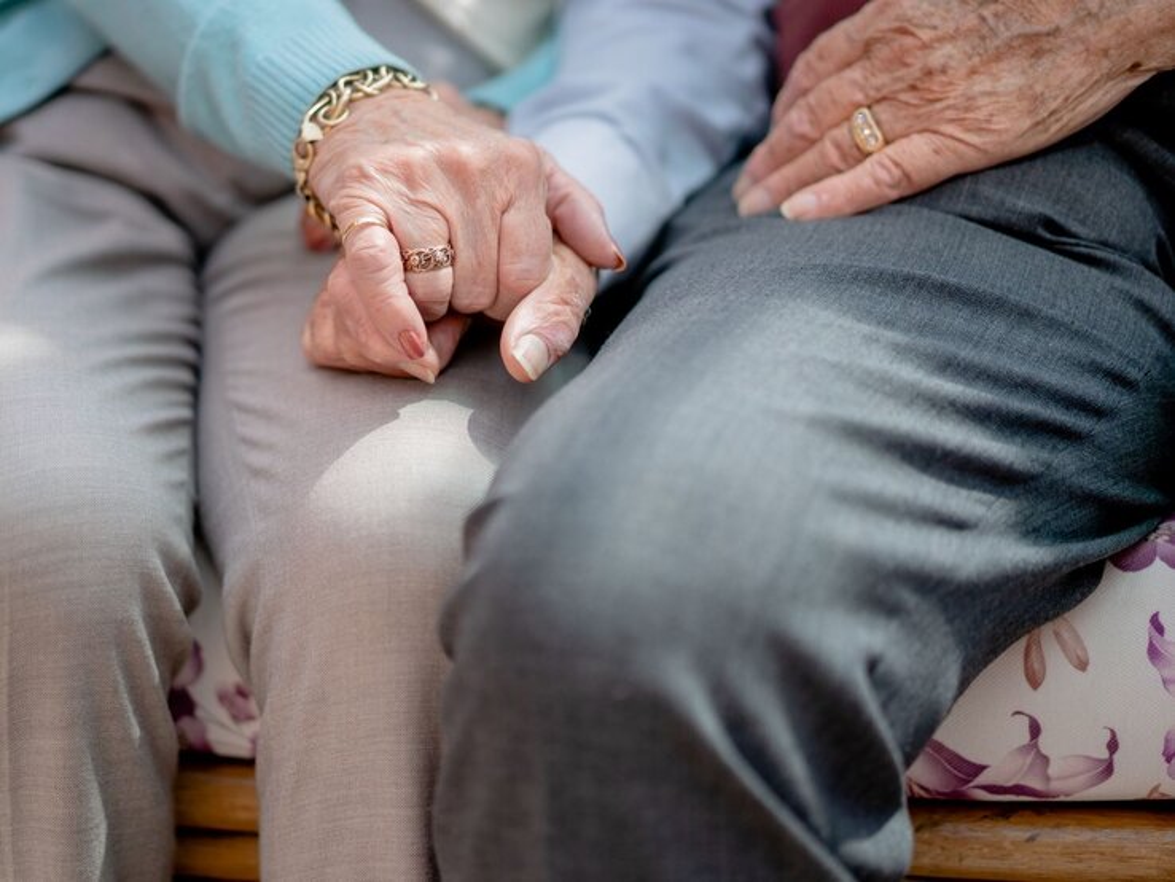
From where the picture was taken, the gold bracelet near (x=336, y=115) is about 72.8 cm away.
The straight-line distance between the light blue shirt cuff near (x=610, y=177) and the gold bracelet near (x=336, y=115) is 11.5 cm.
